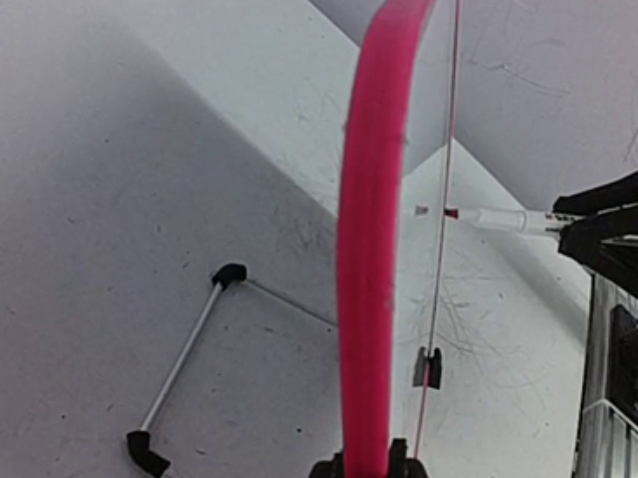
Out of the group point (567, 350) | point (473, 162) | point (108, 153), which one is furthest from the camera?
point (473, 162)

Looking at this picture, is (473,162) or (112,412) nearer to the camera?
(112,412)

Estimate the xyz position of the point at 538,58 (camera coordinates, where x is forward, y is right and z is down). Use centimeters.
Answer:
(69.2, 27.8, -22.8)

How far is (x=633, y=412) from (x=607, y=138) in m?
0.353

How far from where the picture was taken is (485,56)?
0.722 metres

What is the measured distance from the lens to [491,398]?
458 millimetres

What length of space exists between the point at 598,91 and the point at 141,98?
0.551m

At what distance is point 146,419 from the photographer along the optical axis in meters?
0.292

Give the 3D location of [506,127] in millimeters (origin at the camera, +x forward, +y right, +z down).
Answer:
(745, 248, -145)

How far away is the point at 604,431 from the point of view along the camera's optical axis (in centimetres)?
49.9

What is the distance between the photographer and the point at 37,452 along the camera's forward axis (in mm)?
246

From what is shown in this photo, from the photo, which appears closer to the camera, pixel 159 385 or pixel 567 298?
pixel 159 385

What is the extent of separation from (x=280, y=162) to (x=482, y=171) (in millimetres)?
343

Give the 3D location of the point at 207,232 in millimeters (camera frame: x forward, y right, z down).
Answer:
(403, -76, -4)

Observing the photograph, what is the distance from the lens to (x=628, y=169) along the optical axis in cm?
69.4

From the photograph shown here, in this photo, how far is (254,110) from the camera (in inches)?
20.77

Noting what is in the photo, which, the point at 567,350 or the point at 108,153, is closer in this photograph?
the point at 108,153

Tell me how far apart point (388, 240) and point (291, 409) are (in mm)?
303

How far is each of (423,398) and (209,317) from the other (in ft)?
0.542

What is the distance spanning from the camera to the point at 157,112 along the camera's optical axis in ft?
1.466

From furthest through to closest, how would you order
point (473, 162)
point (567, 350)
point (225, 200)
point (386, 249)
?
point (473, 162), point (567, 350), point (225, 200), point (386, 249)

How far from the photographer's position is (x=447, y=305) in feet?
1.657

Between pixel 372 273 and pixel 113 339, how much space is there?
27.6 cm
